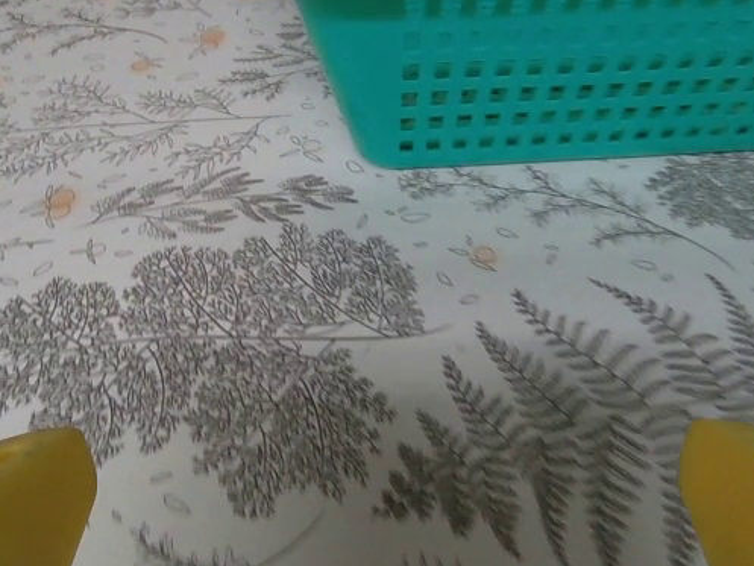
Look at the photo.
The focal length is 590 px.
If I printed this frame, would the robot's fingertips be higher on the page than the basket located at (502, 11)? no
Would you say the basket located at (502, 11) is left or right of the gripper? right
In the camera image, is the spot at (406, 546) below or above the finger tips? below
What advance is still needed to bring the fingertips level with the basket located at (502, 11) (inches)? 4.6 in
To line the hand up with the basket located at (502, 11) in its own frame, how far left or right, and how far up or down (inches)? right by 1.4 in, up by 2.2 in
